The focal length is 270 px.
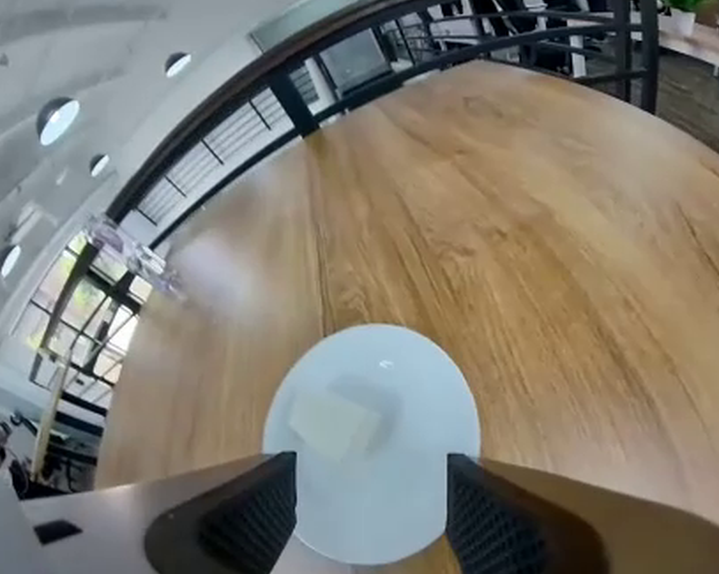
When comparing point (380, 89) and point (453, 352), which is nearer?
point (453, 352)

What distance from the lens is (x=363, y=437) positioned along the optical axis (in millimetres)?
140

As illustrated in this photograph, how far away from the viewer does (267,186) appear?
0.521 m

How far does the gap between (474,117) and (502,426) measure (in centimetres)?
38.8

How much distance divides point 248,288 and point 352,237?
0.474ft

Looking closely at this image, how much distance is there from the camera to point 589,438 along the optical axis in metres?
0.091

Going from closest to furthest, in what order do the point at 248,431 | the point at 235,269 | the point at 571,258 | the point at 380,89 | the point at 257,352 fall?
the point at 571,258, the point at 248,431, the point at 257,352, the point at 235,269, the point at 380,89

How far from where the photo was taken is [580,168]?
19.6 cm

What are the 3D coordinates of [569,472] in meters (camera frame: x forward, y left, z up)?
(0.086, -0.100, -0.084)

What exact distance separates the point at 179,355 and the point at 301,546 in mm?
294

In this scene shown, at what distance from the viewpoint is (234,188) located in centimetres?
66.4

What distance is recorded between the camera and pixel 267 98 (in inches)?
186.64

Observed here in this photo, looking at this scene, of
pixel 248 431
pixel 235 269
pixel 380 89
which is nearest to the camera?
pixel 248 431

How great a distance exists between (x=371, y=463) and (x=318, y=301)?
146mm

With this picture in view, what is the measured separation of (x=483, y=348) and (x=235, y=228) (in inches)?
18.10

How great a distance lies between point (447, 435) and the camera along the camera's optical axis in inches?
4.89

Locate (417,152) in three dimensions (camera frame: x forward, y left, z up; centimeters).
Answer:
(32.6, -7.2, 17.3)

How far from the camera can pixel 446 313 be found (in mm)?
173

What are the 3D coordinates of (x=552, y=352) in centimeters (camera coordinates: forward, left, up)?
(12.5, -10.7, -3.4)

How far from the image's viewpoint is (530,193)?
20.3 cm

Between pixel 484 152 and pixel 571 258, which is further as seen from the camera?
pixel 484 152

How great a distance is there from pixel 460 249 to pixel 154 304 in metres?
0.596

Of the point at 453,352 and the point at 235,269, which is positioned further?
the point at 235,269
